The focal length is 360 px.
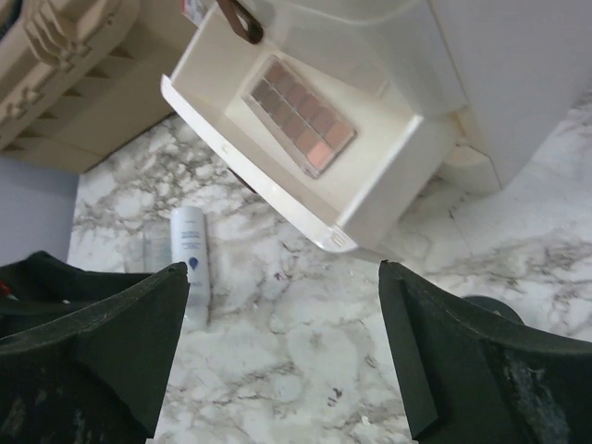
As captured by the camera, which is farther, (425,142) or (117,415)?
(425,142)

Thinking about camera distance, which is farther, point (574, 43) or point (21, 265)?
point (21, 265)

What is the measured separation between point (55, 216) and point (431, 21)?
0.839 meters

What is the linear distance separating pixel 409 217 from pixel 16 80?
0.524 meters

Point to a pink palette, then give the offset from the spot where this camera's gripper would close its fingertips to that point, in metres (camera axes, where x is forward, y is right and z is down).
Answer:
[300,116], offset (0.168, 0.007, -0.114)

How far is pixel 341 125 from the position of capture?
291mm

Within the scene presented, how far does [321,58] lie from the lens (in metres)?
0.206

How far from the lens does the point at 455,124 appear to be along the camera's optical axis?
211mm

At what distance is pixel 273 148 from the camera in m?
0.332

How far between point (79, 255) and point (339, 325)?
56.3 centimetres

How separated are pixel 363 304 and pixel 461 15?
0.883 ft

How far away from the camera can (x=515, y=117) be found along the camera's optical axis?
211mm

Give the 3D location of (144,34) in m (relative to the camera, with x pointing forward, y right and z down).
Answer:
(0.422, -0.181, -0.224)

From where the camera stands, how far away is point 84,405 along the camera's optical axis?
0.078 metres

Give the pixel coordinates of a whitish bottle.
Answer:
(191, 264)

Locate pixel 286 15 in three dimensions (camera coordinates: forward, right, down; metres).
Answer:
(0.170, -0.006, -0.099)

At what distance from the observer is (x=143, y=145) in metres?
0.629

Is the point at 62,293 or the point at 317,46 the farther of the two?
the point at 62,293

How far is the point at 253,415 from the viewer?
1.281 feet
